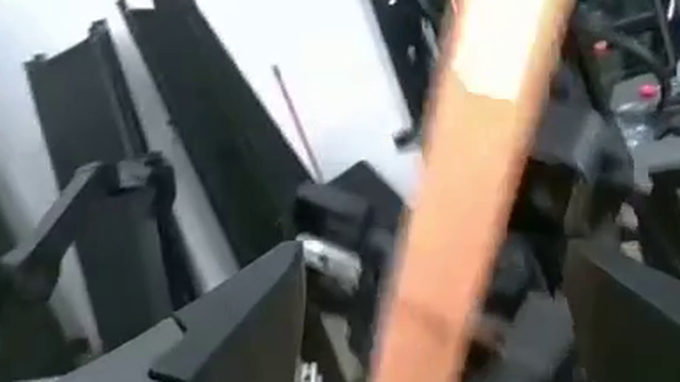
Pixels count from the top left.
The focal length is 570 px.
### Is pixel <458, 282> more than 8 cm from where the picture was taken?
Yes

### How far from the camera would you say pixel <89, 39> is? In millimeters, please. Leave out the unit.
2843

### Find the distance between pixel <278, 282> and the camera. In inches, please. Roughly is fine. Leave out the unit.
3

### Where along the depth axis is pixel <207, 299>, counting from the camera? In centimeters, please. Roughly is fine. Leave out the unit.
8

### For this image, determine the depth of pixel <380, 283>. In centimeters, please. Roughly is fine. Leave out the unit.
24

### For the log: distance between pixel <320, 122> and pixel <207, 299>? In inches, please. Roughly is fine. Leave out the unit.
146

